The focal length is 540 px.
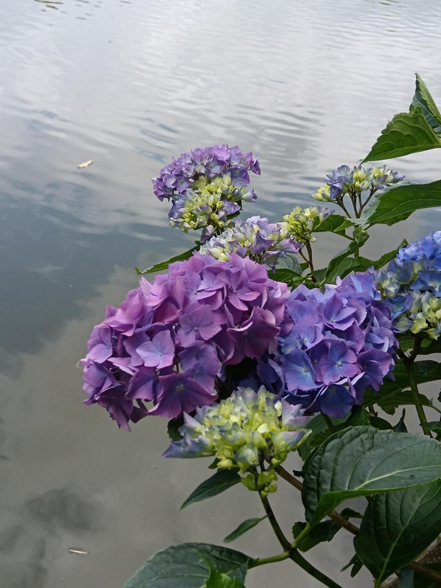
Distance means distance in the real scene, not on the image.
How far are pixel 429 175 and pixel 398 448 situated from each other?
6.59 feet

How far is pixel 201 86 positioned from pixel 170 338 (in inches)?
124

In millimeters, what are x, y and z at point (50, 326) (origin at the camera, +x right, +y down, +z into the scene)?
(-482, 93, 1543)

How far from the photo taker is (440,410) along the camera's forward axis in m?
0.70

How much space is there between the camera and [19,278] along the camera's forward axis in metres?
1.72

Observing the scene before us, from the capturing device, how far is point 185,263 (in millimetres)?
525

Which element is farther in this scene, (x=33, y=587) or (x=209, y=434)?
(x=33, y=587)

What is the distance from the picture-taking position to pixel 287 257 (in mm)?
952

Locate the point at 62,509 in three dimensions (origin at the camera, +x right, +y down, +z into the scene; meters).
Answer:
(-0.33, 0.45, 1.13)

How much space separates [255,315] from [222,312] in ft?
0.10

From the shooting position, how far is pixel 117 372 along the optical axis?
481 mm

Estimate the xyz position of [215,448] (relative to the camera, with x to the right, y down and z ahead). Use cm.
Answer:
(0, 13, 44)

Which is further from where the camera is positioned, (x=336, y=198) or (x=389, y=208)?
(x=336, y=198)

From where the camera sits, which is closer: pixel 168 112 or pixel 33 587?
pixel 33 587

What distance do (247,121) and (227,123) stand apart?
0.12m

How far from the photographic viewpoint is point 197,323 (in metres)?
0.46

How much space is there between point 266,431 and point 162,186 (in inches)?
26.8

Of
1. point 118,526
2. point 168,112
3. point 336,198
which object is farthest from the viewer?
point 168,112

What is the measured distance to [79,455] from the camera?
1.23 meters

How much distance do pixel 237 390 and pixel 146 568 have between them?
166mm

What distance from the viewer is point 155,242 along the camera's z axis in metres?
1.88

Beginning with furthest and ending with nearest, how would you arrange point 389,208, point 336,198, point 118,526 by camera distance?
point 118,526 > point 336,198 > point 389,208

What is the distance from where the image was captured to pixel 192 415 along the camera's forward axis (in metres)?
0.49
